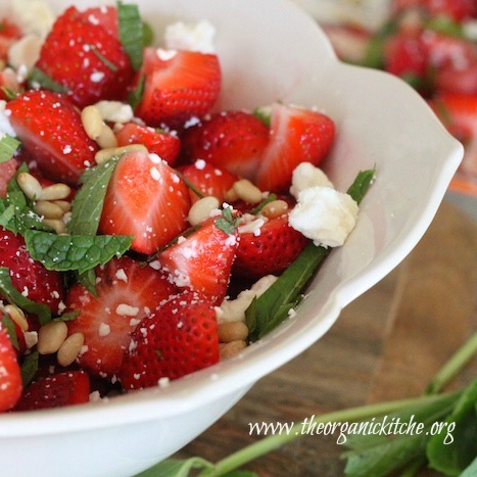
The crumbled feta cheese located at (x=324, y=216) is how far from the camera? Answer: 0.298 metres
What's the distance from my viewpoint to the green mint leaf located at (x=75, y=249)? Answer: 0.292 metres
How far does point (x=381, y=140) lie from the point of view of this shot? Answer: 0.323 metres
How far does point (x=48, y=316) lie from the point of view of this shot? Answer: 0.290 metres
